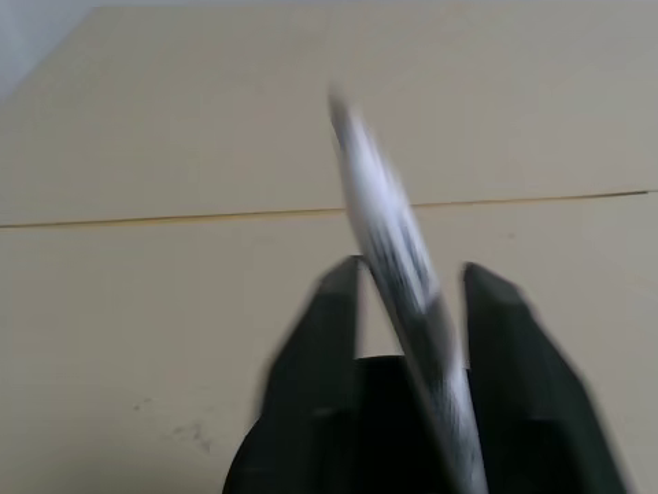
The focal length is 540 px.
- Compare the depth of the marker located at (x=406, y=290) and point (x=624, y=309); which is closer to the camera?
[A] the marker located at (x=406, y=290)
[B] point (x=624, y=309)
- [A]
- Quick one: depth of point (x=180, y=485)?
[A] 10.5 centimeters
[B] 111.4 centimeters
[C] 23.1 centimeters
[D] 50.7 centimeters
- [C]
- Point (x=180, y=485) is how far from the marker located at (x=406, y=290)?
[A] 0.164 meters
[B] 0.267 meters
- [A]
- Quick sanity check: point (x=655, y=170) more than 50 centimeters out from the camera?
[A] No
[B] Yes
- [A]
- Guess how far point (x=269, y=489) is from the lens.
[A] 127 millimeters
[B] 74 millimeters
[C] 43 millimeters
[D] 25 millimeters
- [B]
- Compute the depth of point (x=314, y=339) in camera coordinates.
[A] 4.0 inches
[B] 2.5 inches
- [A]
